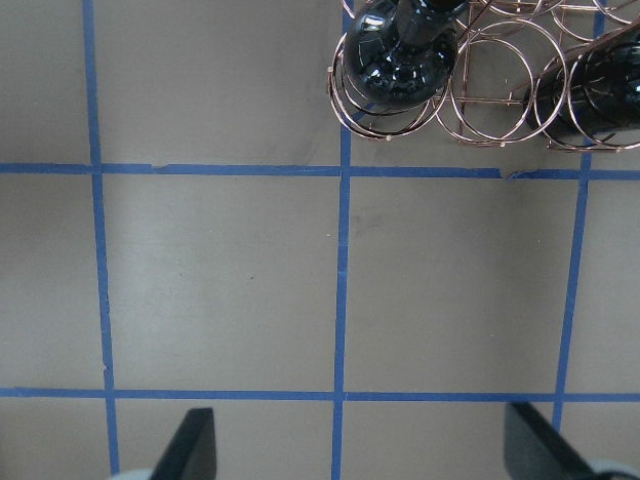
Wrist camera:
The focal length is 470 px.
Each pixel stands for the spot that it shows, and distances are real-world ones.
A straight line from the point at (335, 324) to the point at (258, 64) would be 10.6 inches long.
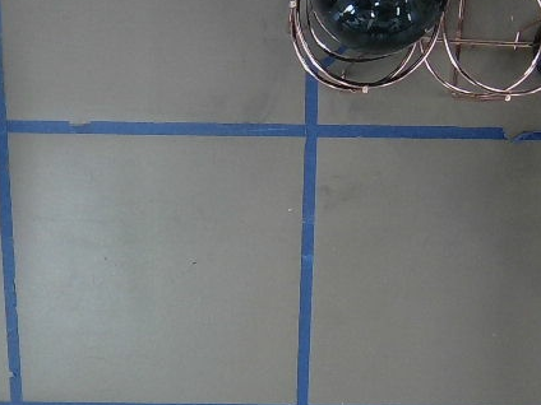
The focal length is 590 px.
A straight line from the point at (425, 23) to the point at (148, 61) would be 9.5 inches long.
